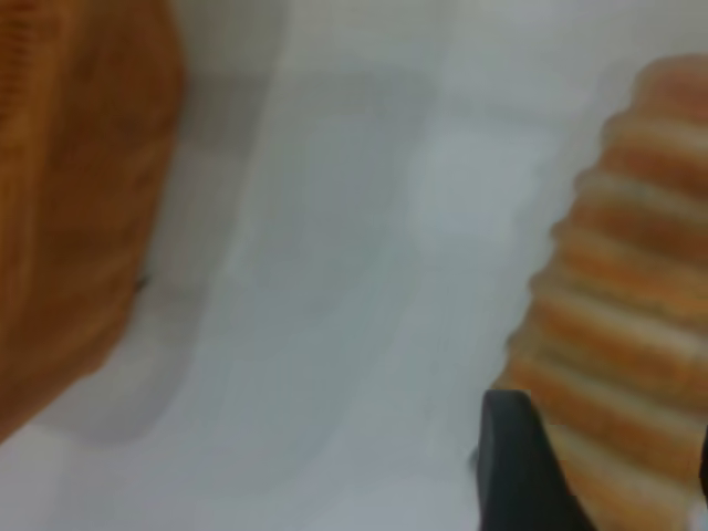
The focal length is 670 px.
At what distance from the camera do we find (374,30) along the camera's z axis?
25.2 centimetres

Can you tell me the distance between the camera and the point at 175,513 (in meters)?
0.271

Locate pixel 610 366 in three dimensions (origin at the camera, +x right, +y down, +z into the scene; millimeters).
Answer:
(70, 26, 181)

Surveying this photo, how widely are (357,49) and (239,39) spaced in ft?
0.166

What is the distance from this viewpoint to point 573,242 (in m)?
0.189

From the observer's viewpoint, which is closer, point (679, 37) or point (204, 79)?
point (679, 37)

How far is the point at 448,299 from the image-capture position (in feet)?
0.782

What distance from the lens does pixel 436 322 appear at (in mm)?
239

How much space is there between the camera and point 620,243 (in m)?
0.183

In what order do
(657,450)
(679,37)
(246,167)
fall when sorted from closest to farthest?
(657,450), (679,37), (246,167)

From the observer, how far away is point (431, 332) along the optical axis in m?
0.240

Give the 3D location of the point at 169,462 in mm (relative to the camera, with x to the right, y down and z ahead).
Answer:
(-72, 77, 272)

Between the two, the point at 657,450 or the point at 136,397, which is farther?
the point at 136,397

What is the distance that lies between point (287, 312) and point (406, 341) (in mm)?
48

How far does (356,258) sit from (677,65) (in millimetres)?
120

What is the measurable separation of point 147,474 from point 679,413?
0.656 ft

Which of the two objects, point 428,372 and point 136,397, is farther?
point 136,397

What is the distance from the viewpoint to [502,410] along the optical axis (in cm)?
11.3

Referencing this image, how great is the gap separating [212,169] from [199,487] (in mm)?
127

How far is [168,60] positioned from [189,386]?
0.127 m

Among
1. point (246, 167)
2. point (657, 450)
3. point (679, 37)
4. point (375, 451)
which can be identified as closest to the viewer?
point (657, 450)

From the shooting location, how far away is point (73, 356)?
23.7 centimetres

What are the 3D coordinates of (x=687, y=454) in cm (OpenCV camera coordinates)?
(8.9, 4.8, 17.8)
